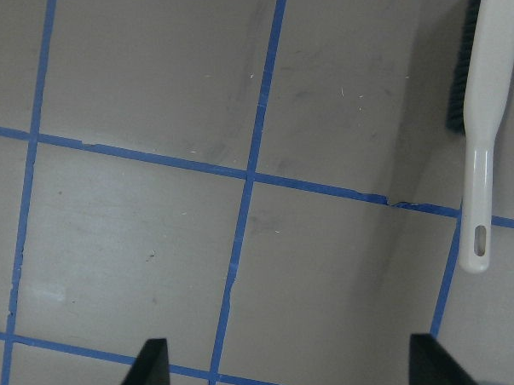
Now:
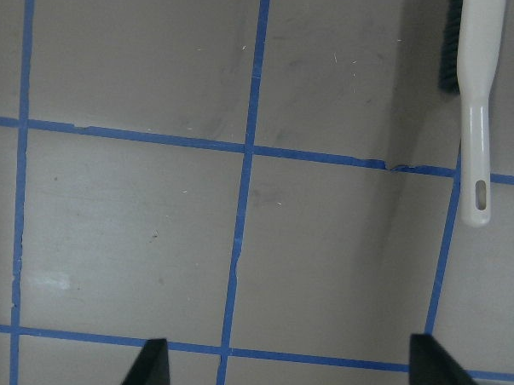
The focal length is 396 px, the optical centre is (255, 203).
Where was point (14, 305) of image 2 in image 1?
[10, 313]
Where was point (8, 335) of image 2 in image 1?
[3, 342]
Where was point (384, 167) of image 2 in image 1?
[385, 202]
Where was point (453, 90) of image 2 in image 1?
[460, 130]
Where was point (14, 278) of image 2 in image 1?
[12, 286]
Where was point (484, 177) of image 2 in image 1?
[485, 222]
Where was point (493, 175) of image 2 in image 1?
[497, 218]
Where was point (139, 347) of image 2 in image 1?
[128, 365]
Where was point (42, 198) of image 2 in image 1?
[45, 210]
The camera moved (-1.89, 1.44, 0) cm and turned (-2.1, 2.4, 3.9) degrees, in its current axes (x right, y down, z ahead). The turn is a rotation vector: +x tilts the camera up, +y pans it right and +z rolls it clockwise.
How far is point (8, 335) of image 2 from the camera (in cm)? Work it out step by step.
Match in image 1: (3, 342)
Lens distortion: small
Without the rotation = (3, 342) rotated by (2.1, -2.4, -3.9) degrees = (-8, 347)
Shift in x = -8 − 8 = -16 px
Pixels from centre = -8 − 255 = -263 px
Depth = (focal length × move right − pixels from centre × move ahead) / shift = (396 × (-1.89) − (-263) × 0) / (-16) = (-748.44 − 0) / (-16) = -748.44 / (-16) = 46.8 cm
